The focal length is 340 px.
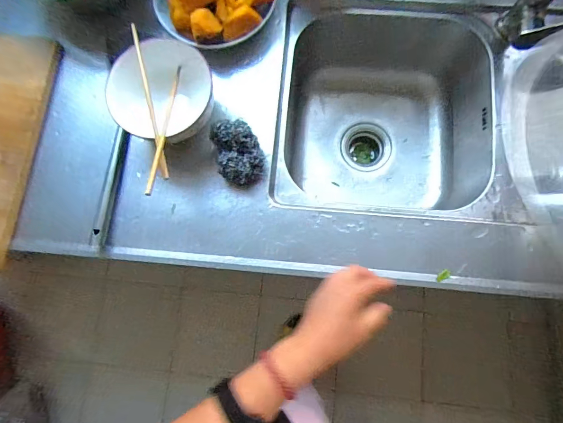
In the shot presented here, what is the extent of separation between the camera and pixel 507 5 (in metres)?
0.549

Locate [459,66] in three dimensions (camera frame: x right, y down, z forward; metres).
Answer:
(0.334, -0.271, 0.623)

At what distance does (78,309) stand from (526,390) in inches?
69.06

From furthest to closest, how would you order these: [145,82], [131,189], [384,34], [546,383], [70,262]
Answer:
[70,262] > [546,383] > [384,34] > [131,189] > [145,82]

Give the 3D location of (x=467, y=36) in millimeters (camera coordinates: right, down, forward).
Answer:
(328, -308, 587)

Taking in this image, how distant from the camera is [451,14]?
58.3cm

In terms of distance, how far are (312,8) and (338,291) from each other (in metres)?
0.551

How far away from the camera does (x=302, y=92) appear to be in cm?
74.6

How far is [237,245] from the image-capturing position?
20.63 inches

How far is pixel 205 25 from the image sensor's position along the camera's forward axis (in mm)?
521

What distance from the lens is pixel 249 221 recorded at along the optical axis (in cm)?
52.3

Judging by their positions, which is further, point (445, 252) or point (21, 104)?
point (21, 104)

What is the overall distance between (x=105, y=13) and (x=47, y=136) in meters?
0.227

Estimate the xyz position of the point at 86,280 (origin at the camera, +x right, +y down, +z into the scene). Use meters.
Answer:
(-0.826, 0.294, 1.466)

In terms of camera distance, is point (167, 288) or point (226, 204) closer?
point (226, 204)

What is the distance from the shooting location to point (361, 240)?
1.675ft

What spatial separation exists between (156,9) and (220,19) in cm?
11.5

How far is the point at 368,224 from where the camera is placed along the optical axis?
1.678ft

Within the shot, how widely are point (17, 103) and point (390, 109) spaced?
0.703 metres

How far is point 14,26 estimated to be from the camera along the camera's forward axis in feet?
2.106

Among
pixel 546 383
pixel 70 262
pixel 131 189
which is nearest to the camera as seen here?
pixel 131 189

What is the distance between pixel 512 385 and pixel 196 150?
135.7 centimetres
